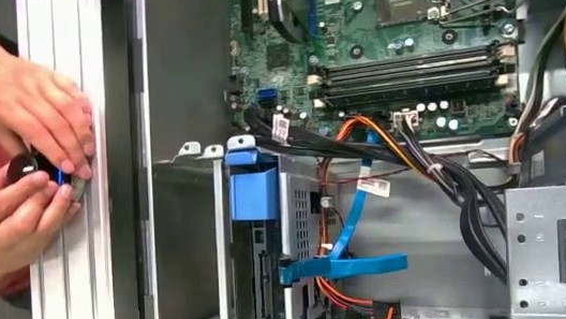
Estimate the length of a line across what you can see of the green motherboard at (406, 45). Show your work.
True size ≈ 24.2 cm
Opposite edges: (232, 45), (516, 45)
Size in pixels = 516 − 232 = 284 px
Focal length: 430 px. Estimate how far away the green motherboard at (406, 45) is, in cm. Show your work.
Depth = focal length × true size ÷ size in pixels = 430 × 24.2 ÷ 284 = 36.6 cm
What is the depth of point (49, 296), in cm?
50.5
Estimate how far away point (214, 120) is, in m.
0.360
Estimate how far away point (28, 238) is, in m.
0.437
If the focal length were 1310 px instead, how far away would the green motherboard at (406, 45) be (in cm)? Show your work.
Depth = focal length × true size ÷ size in pixels = 1310 × 24.2 ÷ 284 = 111.6 cm
